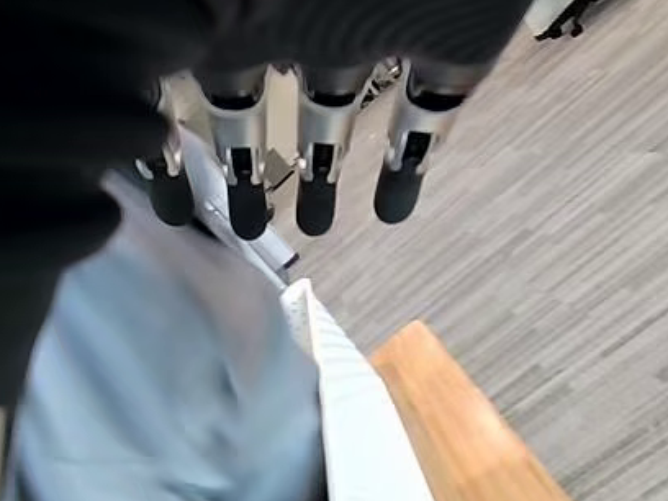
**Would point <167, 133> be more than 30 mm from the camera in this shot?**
yes

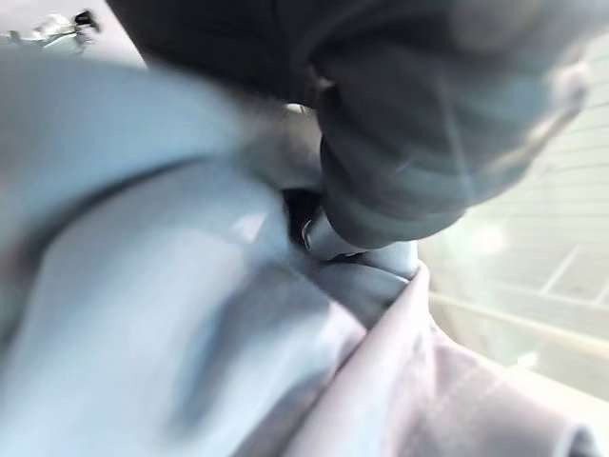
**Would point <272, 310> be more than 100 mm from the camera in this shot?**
no

